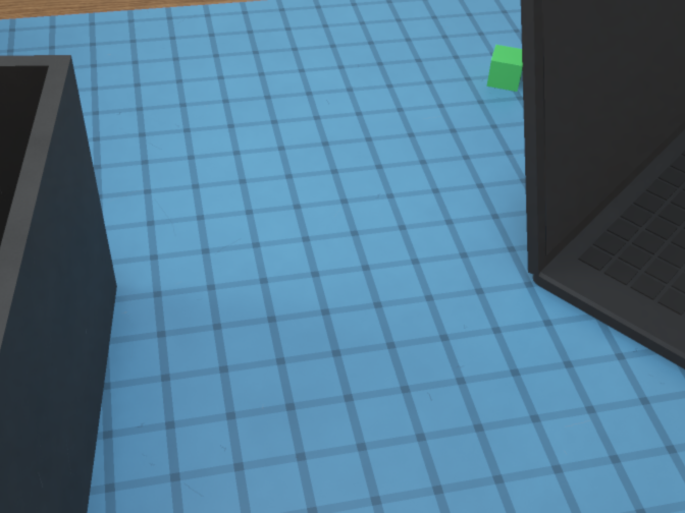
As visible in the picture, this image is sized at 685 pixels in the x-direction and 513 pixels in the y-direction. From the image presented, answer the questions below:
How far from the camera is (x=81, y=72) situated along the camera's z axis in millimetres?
755

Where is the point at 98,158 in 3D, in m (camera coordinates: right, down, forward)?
(-0.180, -0.072, 0.676)

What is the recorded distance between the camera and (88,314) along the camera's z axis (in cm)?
48.8

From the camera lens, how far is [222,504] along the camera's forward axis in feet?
1.563

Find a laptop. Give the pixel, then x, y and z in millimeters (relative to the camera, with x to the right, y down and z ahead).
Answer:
(668, 187), at (233, -49, 654)

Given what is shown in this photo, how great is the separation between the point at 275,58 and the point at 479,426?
39.7cm

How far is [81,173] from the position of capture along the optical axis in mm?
481

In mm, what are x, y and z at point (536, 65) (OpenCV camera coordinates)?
(107, -106, 507)

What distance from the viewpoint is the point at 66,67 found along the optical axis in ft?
1.500

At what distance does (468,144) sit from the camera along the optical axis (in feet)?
2.311

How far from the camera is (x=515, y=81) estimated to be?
75.1 centimetres

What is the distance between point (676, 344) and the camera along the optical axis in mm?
550

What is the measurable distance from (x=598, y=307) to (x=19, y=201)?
0.353 meters

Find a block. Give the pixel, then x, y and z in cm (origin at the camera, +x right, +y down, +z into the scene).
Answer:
(506,68), at (13.3, -15.3, 74.5)
